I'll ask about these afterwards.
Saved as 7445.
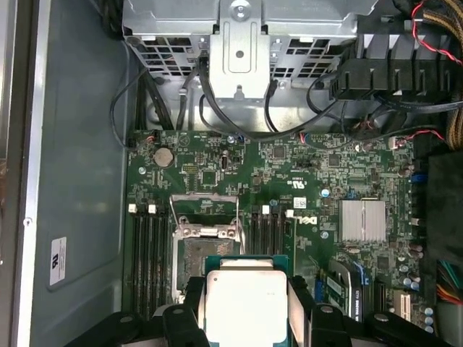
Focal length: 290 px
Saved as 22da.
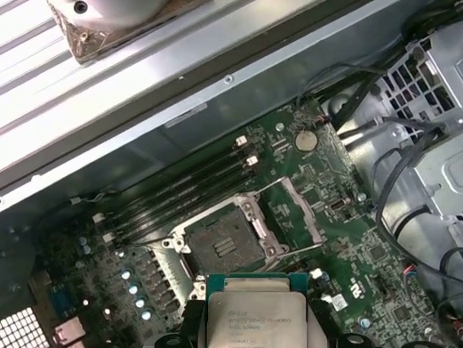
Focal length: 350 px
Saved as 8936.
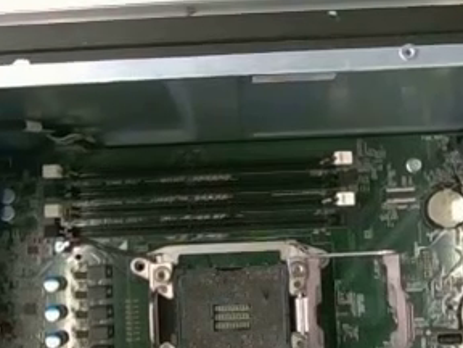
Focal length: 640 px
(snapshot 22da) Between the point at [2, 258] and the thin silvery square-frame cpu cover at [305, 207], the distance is 24.7 cm.
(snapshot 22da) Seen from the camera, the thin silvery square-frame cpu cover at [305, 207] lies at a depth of 32.7 cm.
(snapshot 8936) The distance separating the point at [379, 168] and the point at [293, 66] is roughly 15.9 cm.
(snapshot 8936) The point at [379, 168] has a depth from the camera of 33.6 cm.
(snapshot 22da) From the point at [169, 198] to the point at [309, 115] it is 15.4 cm.
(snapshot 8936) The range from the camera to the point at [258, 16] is 19.2 cm.
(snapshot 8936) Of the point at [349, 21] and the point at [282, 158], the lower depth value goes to the point at [349, 21].
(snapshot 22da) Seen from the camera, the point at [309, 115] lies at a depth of 33.5 cm.
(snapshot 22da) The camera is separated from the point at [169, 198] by 33.1 cm.
